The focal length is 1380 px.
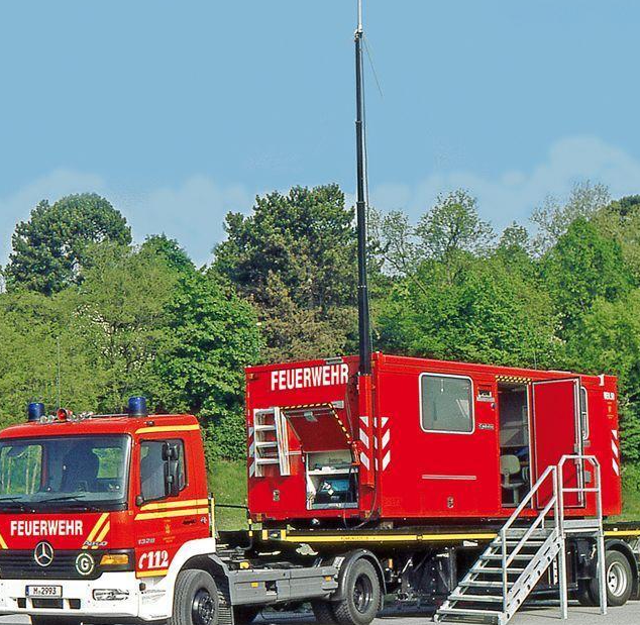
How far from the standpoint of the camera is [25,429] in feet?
55.6

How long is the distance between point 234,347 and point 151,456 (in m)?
56.2

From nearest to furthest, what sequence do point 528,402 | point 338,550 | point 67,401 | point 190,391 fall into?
point 338,550, point 528,402, point 67,401, point 190,391

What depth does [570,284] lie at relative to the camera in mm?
73295

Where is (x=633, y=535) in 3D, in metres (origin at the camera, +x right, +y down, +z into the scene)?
(5.23, 3.72, 23.05)

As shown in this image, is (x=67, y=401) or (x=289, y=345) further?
(x=289, y=345)

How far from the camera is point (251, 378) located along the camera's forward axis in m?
20.8

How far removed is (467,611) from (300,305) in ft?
198

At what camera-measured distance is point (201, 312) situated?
72920 mm

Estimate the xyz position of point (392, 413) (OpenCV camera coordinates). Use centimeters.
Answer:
(103, 144, 1969)

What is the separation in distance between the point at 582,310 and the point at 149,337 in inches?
937

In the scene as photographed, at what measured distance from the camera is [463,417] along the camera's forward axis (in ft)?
69.2

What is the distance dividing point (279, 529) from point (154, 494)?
4.05 meters

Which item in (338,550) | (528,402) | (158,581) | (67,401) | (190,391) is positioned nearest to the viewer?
(158,581)

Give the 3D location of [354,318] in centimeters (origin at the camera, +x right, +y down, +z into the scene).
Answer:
(197, 34, 7826)

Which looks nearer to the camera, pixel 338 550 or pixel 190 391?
pixel 338 550

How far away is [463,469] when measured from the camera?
68.8 ft

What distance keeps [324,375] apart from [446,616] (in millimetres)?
3835

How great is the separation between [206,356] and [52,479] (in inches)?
2227

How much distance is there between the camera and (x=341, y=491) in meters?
19.9

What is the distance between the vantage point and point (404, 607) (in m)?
22.7

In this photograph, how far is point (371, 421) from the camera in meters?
19.4

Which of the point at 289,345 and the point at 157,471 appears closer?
the point at 157,471
